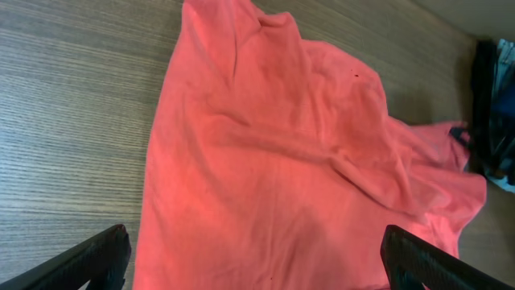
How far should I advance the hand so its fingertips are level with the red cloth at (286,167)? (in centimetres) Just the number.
17.6
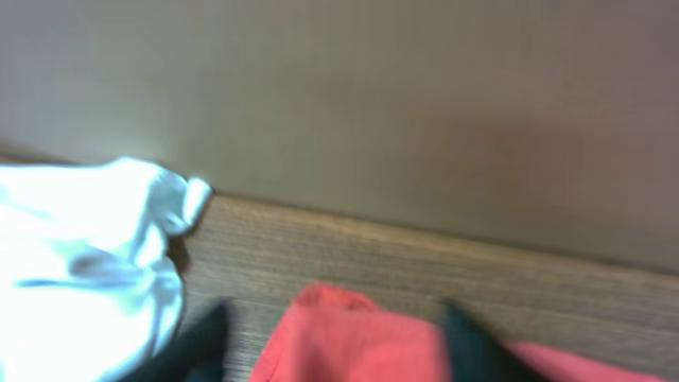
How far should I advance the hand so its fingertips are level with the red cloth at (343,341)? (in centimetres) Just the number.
3.7
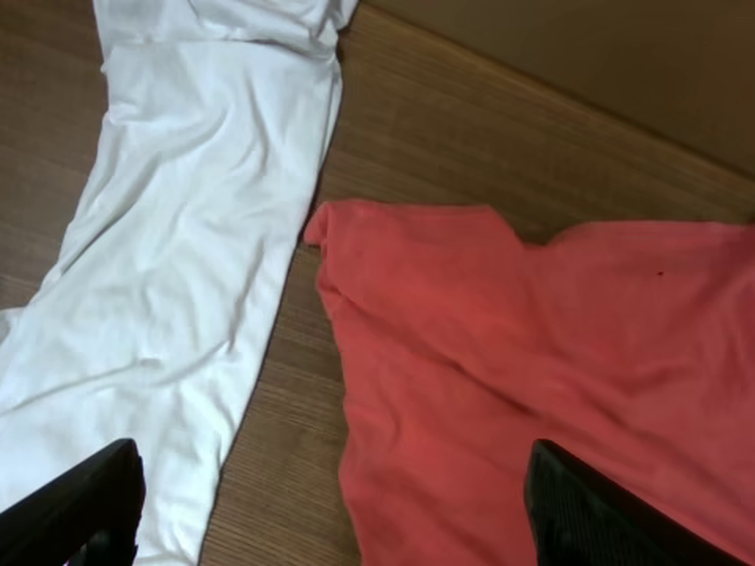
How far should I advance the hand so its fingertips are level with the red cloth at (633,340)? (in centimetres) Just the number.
21.0
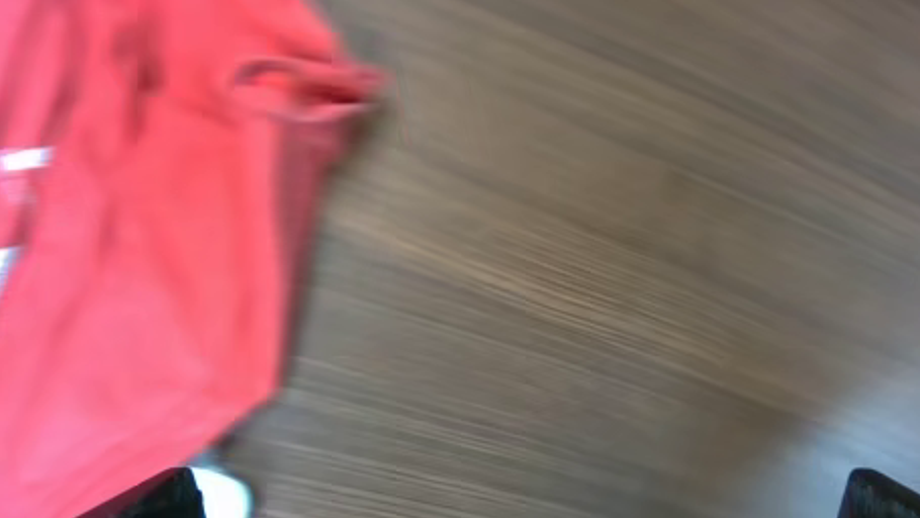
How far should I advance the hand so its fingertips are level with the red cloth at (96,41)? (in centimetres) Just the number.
18.8
